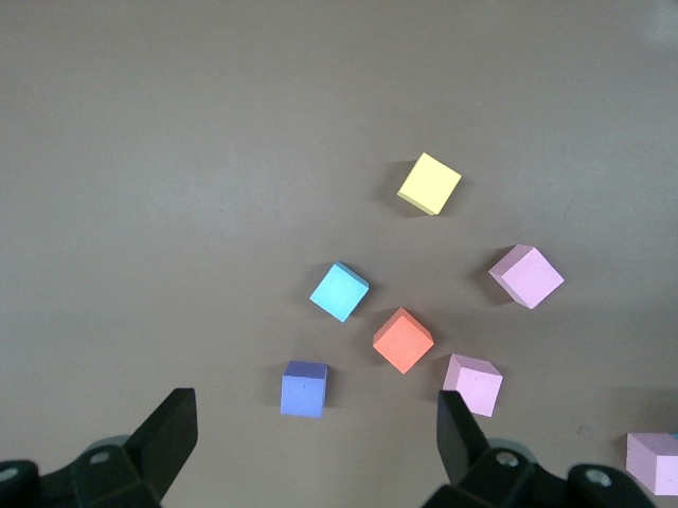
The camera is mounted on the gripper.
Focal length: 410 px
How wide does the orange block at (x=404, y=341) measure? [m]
~0.067 meters.
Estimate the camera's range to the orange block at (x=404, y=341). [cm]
~57.4 centimeters.
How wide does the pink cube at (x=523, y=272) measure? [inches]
~3.2 inches.
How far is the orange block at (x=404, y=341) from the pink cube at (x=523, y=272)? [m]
~0.188 meters.
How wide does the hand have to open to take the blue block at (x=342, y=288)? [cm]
~5.8 centimeters.
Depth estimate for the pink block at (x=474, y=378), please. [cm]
~57.4 centimeters.
